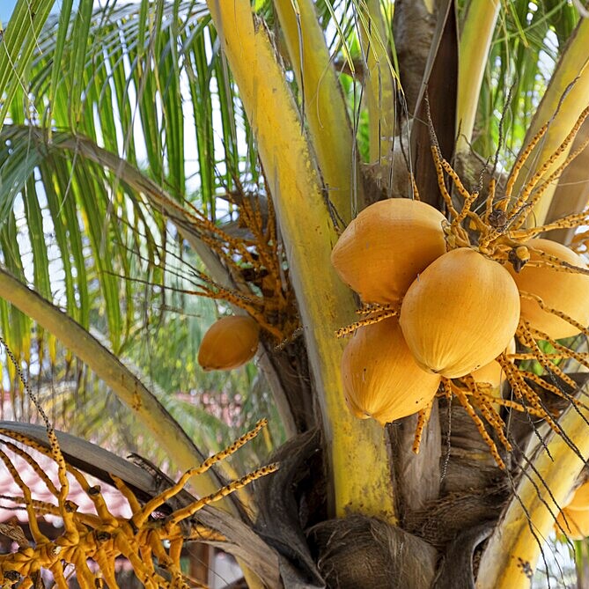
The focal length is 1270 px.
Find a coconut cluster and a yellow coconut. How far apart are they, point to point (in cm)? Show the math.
Coconut cluster: at (447, 304), depth ≈ 206.6 cm
Yellow coconut: at (460, 313), depth ≈ 206.4 cm
Offset in the image plane ≈ 2.5 cm
Depth offset = 206.6 − 206.4 = 0.2 cm
Straight-line distance = √(offset in the image plane² + depth offset²) = √(2.5² + 0.2²) = 2.5 cm
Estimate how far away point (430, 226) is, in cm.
221.7
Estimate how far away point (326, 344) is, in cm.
259.0
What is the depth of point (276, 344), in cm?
301.3
